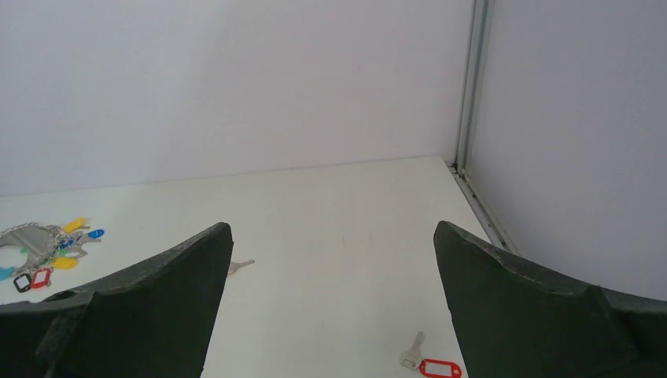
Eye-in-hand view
1. am i right that the surface at (x=632, y=318) is further from camera than the surface at (x=34, y=229)
nope
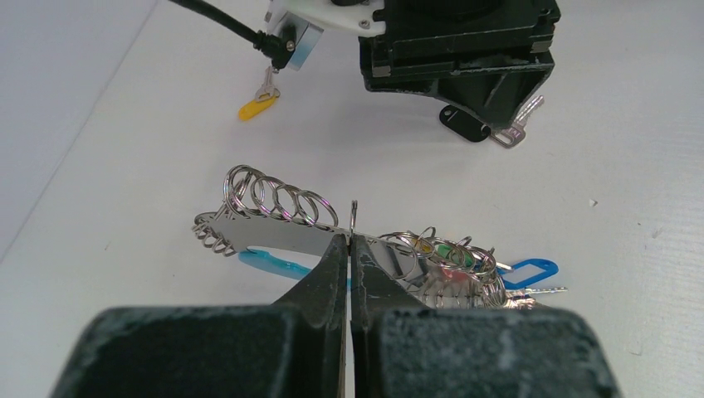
2. am i right that the surface at (x=533, y=103) is further from camera than the surface at (x=657, y=154)
yep
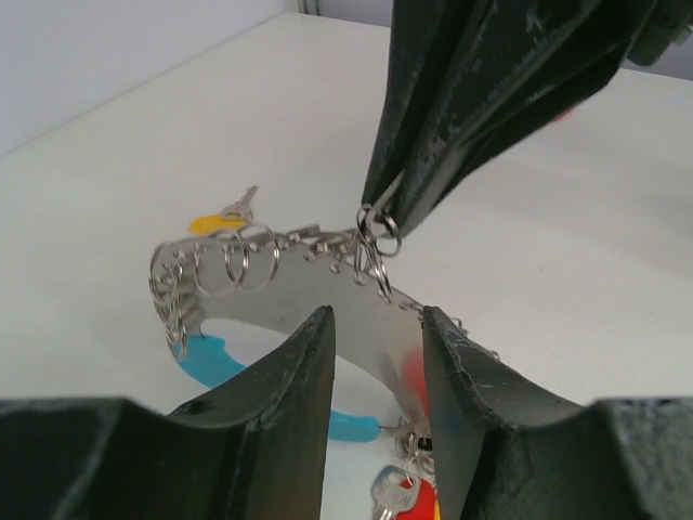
3. am i right that the surface at (x=158, y=69) is further from camera than the surface at (x=316, y=209)
yep
